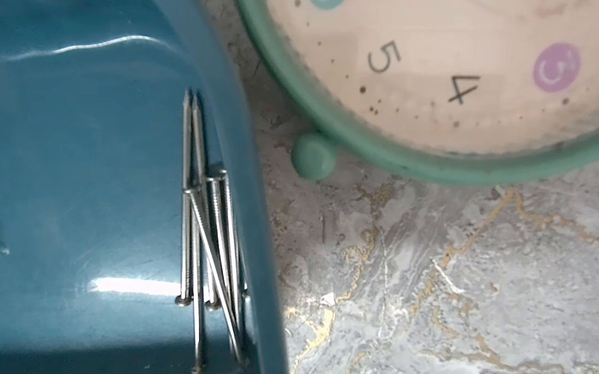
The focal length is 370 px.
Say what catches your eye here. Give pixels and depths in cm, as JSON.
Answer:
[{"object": "storage box", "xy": [11, 72], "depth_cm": 13.2}]

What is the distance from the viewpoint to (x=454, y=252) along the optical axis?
5.36 inches

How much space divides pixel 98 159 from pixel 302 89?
85 mm

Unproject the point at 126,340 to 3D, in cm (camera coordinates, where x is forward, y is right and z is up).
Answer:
(14.8, -7.3, -6.1)

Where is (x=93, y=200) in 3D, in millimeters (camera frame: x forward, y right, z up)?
(139, -79, -5)

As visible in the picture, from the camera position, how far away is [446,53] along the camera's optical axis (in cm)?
9.6

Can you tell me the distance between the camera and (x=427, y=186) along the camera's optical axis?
0.435 ft

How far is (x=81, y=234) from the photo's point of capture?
142 millimetres

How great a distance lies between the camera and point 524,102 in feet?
0.315

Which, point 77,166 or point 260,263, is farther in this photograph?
point 77,166

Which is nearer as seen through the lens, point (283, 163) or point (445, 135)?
point (445, 135)

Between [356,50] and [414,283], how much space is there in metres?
0.085

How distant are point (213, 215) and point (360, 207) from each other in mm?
54

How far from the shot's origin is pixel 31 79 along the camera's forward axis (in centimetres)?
13.2

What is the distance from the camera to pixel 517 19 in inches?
3.66

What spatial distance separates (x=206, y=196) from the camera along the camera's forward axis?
13.3 cm

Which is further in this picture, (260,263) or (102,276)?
(102,276)

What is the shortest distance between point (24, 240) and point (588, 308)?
0.222 meters
